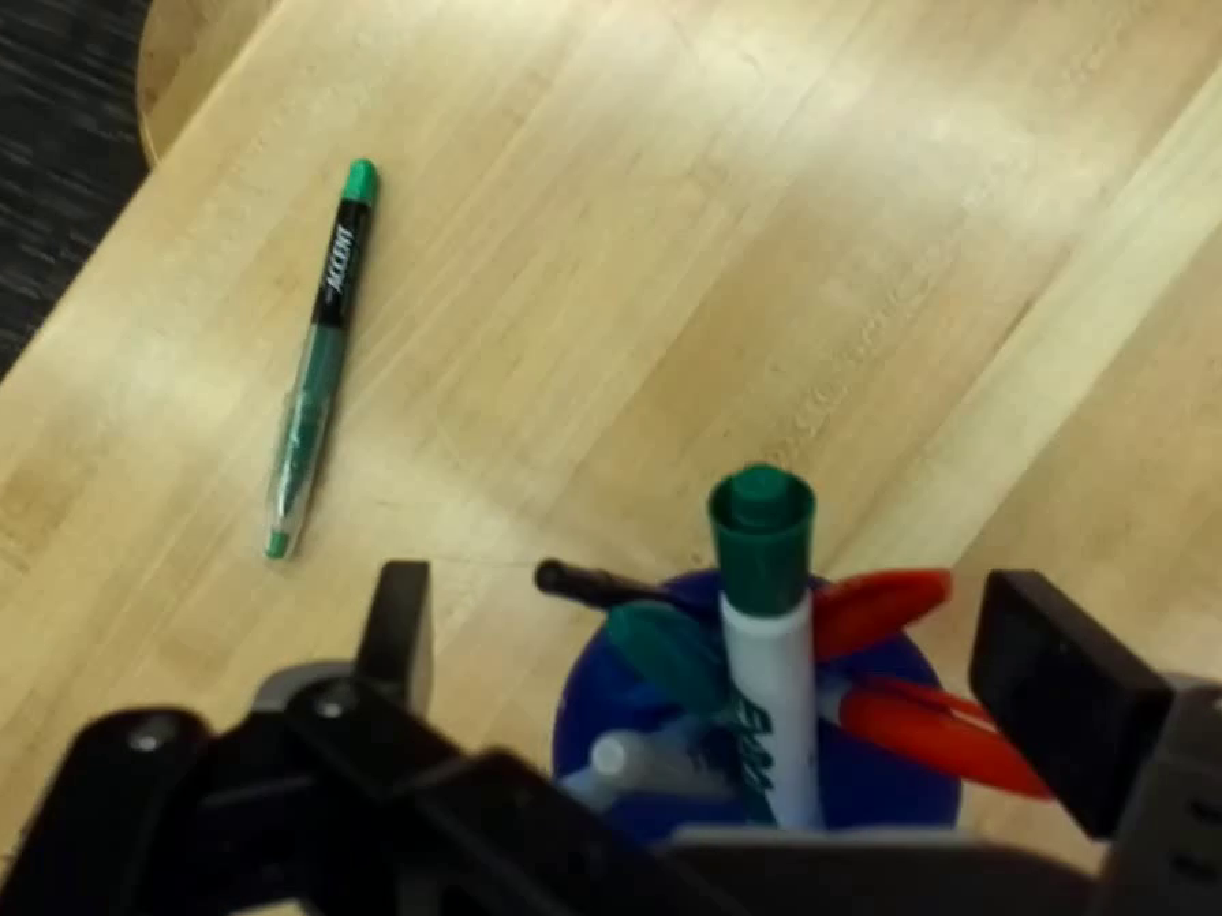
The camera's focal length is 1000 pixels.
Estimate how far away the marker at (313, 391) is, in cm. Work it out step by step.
Actual size ≈ 13.4 cm
Edges: (271, 557), (371, 164)
Apparent size = √((371 − 271)² + (557 − 164)²) = 406 px
Depth = focal length × actual size / apparent size = 1000 × 13.4 / 406 = 33.0 cm
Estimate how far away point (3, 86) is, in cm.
161.3
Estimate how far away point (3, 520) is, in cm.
35.4
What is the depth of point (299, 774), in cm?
10.8
